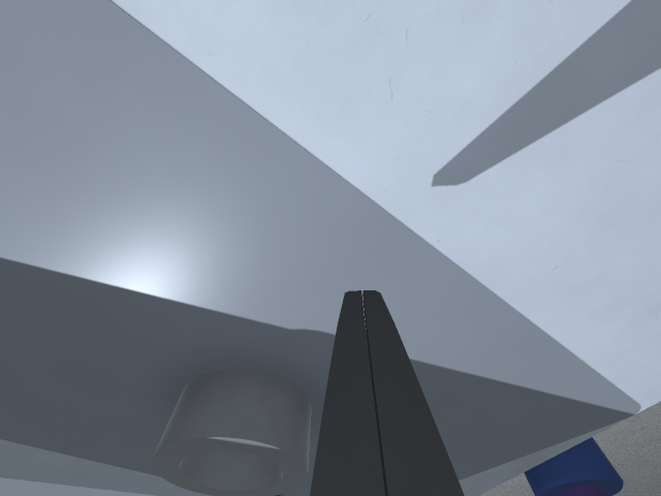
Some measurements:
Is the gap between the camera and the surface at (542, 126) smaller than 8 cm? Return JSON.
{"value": false}
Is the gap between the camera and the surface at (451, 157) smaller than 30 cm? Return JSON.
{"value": true}
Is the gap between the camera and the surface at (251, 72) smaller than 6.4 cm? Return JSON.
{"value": false}
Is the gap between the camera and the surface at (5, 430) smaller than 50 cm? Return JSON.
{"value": true}
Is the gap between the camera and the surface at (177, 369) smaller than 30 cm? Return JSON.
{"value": true}
